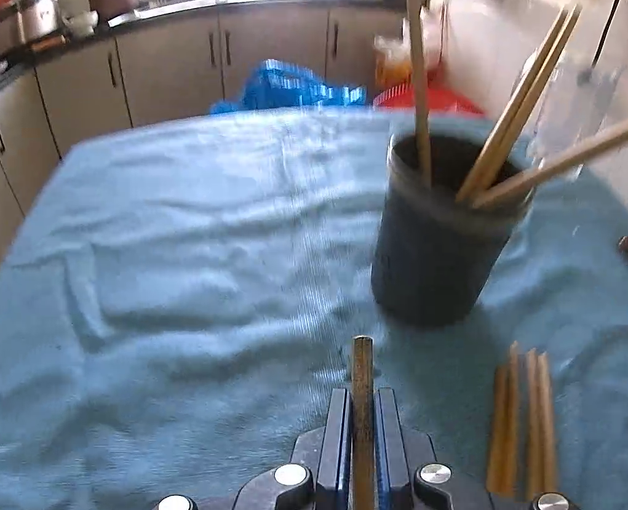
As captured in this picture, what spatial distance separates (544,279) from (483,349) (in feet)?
0.323

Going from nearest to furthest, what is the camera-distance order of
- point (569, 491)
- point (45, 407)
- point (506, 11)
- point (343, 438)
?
point (343, 438) < point (569, 491) < point (45, 407) < point (506, 11)

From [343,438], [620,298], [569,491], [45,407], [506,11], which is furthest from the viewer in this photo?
[506,11]

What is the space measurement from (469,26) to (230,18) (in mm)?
747

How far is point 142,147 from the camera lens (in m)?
0.406

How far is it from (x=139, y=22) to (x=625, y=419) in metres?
1.476

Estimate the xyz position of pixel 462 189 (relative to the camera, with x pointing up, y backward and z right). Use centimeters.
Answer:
(4.1, -20.9, 8.6)

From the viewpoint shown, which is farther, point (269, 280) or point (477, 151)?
point (269, 280)

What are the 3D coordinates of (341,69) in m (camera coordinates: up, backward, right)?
(0.675, -1.252, 0.078)

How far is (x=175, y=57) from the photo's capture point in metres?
1.125

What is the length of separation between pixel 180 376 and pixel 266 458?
0.070m

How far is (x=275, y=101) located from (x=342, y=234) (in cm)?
57.7

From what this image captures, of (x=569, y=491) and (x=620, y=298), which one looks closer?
(x=569, y=491)

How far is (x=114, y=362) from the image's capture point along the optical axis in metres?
0.207

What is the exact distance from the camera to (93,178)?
36.2cm

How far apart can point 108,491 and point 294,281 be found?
17.8 cm

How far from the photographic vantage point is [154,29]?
3.396ft

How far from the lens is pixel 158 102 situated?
122.4 centimetres

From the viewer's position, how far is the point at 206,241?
28.6 centimetres

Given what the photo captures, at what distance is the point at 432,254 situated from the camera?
18.9cm

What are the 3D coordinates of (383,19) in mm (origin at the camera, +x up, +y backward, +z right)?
(835, -1131, 211)

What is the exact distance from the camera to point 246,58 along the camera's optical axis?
1.176 m

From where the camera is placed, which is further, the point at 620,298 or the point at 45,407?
the point at 620,298
